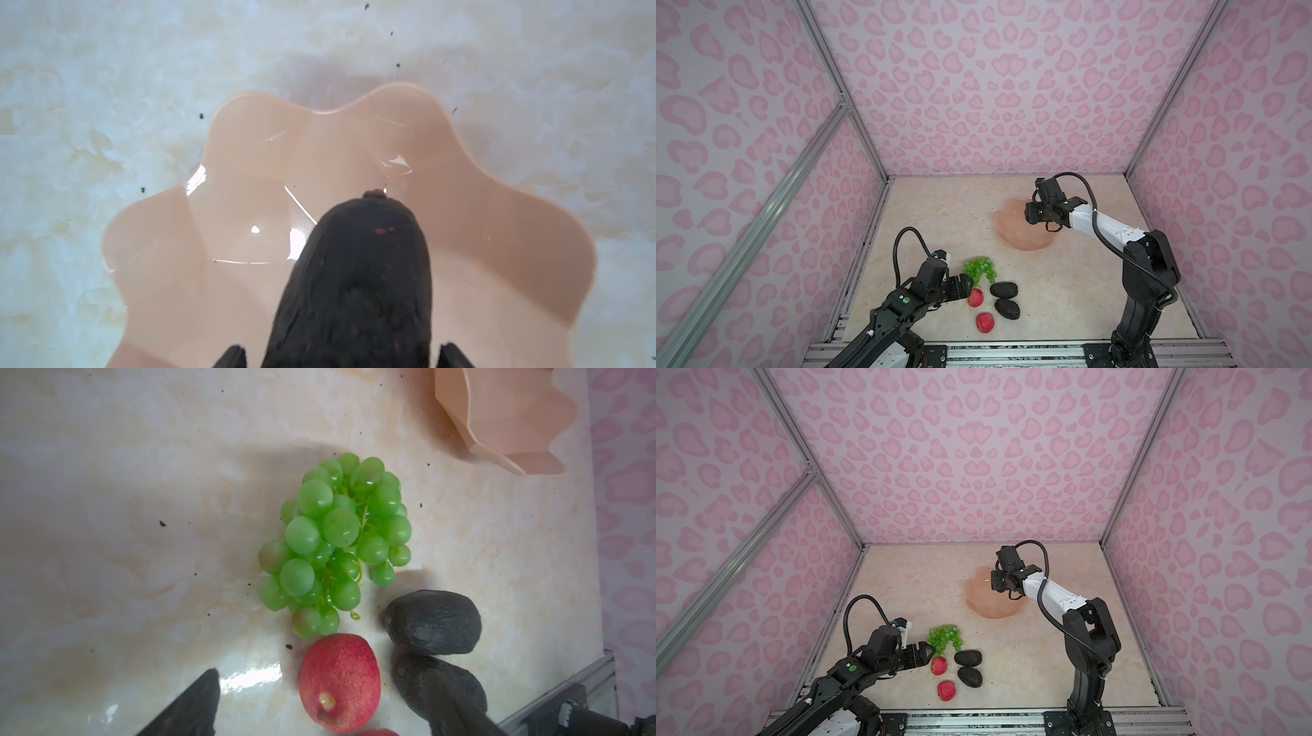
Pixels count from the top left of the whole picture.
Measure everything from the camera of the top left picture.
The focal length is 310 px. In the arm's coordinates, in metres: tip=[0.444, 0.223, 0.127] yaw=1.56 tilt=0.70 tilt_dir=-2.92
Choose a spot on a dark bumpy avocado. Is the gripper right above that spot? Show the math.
Dark bumpy avocado: pixel (347, 330)
Spot straight below the gripper: (335, 359)
Gap right in the picture ~ 0.006 m
Gap up in the picture ~ 0.012 m
Picture right, in the arm's axes = (cos(yaw), sin(yaw)) = (cos(1.56), sin(1.56)) = (0.011, 1.000)
Picture up, in the arm's axes = (-sin(yaw), cos(yaw)) = (-1.000, 0.011)
Move = gap right * picture right + gap up * picture up = 0.006 * (0.011, 1.000) + 0.012 * (-1.000, 0.011) = (-0.012, 0.006) m
New position = tip + move = (0.444, 0.223) + (-0.012, 0.006) = (0.432, 0.229) m
Distance to move = sqrt((-0.012)**2 + 0.006**2) = 0.013 m
Lined up (within 0.02 m)? 0.013 < 0.02, so yes
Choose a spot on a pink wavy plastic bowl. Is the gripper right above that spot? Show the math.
Pink wavy plastic bowl: pixel (521, 253)
Spot straight below the gripper: (335, 359)
Gap right in the picture ~ 0.081 m
Gap up in the picture ~ 0.030 m
Picture right, in the arm's axes = (cos(yaw), sin(yaw)) = (cos(1.56), sin(1.56)) = (0.011, 1.000)
Picture up, in the arm's axes = (-sin(yaw), cos(yaw)) = (-1.000, 0.011)
Move = gap right * picture right + gap up * picture up = 0.081 * (0.011, 1.000) + 0.030 * (-1.000, 0.011) = (-0.029, 0.081) m
New position = tip + move = (0.444, 0.223) + (-0.029, 0.081) = (0.415, 0.304) m
Distance to move = sqrt((-0.029)**2 + 0.081**2) = 0.086 m
Lined up (within 0.02 m)? 0.086 >= 0.02, so no
